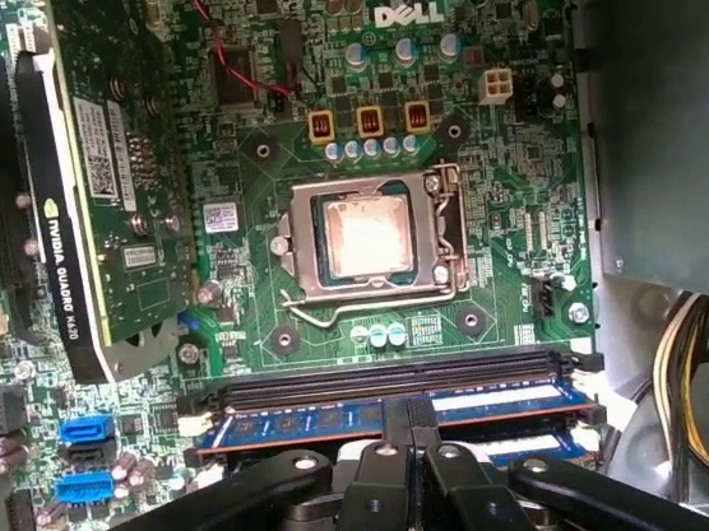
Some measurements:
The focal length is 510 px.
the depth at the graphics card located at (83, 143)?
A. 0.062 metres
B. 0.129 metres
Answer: B
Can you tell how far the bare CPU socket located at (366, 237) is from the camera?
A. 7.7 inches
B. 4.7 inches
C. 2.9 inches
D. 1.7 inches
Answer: A
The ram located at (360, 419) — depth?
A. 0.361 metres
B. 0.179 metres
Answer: B
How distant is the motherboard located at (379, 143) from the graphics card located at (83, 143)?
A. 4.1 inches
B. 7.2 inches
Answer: A
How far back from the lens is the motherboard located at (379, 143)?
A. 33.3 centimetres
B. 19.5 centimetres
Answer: B
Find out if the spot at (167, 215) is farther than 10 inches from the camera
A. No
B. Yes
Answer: A
